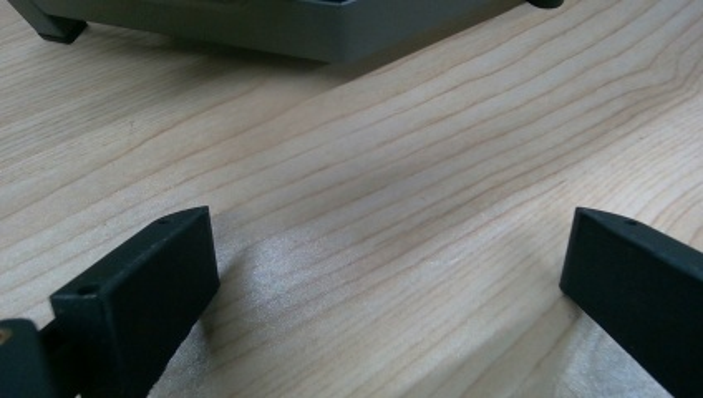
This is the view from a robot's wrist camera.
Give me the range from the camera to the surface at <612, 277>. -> 8.3cm
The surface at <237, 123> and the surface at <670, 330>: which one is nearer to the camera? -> the surface at <670, 330>
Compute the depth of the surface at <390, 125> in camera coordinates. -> 17.1cm
